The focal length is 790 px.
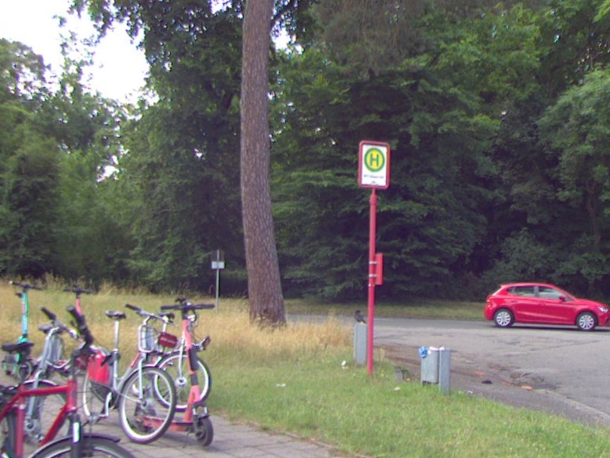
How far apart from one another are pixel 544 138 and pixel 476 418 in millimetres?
33078

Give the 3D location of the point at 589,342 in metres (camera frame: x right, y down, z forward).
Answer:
(7.34, 2.82, 19.89)

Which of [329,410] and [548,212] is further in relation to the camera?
[548,212]

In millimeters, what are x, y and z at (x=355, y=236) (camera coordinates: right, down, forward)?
(2178, 320, 33868)

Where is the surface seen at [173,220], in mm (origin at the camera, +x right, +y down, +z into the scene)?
(-6579, -368, 39892)

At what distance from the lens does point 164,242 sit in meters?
37.7

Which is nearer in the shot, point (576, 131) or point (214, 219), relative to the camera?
point (576, 131)

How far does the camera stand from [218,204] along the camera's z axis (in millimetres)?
39517

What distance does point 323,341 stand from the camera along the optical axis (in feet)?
52.3

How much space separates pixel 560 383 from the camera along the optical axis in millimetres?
13766

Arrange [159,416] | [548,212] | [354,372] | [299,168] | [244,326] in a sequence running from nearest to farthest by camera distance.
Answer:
[159,416], [354,372], [244,326], [299,168], [548,212]

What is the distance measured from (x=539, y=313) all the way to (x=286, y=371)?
14904mm

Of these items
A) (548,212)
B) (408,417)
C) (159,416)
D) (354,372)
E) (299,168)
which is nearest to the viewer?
(159,416)

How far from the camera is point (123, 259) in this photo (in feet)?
123

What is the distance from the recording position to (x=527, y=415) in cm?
845

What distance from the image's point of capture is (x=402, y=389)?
32.4 ft

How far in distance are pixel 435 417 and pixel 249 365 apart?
5144mm

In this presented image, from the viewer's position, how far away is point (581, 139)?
35.7 m

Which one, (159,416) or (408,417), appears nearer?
(159,416)

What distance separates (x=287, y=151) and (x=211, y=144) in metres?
4.18

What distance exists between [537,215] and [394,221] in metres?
10.1

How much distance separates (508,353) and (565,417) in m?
9.77

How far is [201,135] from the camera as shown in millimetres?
36811
